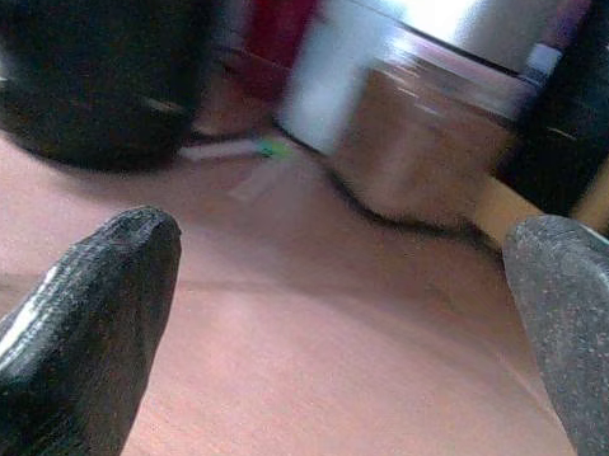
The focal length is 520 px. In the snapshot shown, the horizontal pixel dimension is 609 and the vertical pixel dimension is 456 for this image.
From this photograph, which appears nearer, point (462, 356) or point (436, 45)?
point (462, 356)

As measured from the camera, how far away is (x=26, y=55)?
287mm

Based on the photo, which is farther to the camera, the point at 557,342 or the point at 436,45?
the point at 436,45

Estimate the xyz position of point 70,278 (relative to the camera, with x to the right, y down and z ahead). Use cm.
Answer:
(-3.1, 0.7, 6.7)

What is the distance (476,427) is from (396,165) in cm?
20.3

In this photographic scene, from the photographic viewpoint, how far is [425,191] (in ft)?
1.337

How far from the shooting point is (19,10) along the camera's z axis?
27.8cm

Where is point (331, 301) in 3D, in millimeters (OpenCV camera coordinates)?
(15, 42, 299)

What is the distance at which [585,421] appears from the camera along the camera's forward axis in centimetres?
7.7

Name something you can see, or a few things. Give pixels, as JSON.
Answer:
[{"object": "black appliance", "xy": [102, 19]}]

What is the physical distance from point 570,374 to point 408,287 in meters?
0.269

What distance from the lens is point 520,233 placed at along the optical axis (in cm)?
9.7

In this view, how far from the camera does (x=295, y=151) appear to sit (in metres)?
0.481

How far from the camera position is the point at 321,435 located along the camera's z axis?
0.689 feet

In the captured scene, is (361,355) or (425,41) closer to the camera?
(361,355)

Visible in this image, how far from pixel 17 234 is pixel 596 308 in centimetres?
25.0

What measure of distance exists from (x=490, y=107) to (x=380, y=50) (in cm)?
10.0

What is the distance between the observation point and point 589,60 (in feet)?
1.257
